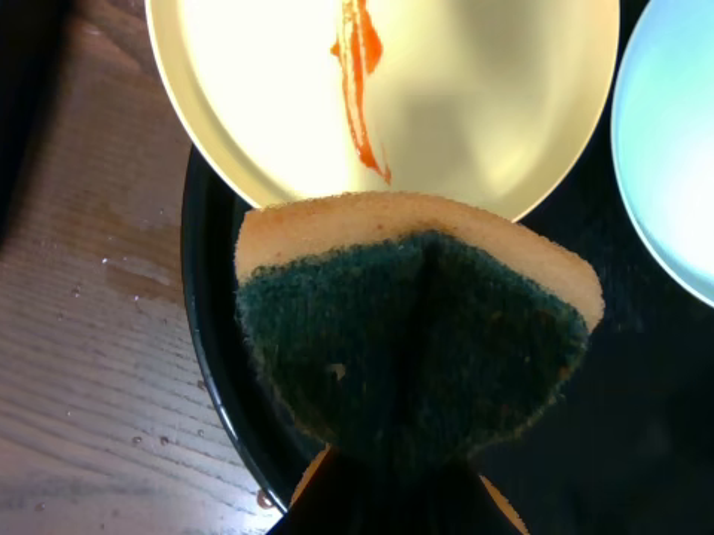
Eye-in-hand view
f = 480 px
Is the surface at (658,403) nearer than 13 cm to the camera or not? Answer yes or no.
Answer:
No.
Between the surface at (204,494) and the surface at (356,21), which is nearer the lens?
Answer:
Pretty sure it's the surface at (356,21).
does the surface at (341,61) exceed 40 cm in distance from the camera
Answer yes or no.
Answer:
No.
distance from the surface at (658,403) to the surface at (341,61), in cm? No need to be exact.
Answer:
Roughly 22 cm in a straight line.
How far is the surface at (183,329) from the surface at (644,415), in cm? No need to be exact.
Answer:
I get 22 cm.
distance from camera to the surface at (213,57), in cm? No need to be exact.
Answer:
That's 20 cm.
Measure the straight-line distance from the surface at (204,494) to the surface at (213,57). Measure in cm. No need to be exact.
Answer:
About 19 cm, straight-line.
